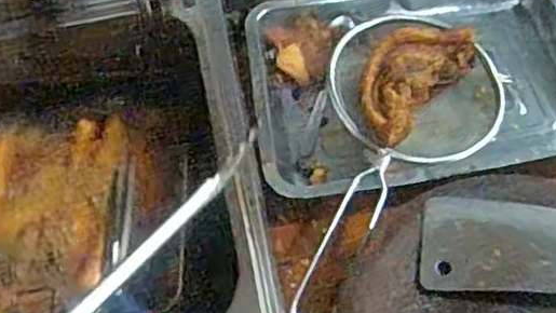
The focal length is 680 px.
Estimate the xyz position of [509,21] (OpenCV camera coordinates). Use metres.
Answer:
(0.267, -0.156, 0.753)

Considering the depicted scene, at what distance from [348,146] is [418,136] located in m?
0.070

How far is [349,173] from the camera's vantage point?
25.23 inches

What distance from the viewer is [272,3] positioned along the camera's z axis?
0.763 m

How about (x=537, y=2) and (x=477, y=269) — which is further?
(x=537, y=2)

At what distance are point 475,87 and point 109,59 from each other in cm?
35.2

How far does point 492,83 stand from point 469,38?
2.06 inches

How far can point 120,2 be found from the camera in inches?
22.03

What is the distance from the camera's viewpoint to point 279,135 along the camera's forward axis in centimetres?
67.0

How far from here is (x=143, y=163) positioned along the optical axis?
1.931ft

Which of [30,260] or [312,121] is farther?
[312,121]

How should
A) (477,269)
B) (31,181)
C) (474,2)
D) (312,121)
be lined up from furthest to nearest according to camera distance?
(474,2) → (312,121) → (31,181) → (477,269)

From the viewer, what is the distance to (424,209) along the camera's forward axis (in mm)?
546

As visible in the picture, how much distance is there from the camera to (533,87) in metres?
0.689

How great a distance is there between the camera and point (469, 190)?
0.552 metres

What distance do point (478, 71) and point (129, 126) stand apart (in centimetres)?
34.7

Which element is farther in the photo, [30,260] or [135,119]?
[135,119]

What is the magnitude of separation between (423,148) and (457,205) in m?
0.113

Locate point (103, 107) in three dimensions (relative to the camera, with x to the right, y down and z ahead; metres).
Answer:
(-0.145, -0.042, 0.587)

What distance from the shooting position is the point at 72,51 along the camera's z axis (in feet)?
1.890

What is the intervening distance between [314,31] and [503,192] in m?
0.285

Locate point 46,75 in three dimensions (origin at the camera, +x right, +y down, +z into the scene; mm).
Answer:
(-188, -68, 579)

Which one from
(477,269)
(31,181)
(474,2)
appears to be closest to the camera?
(477,269)
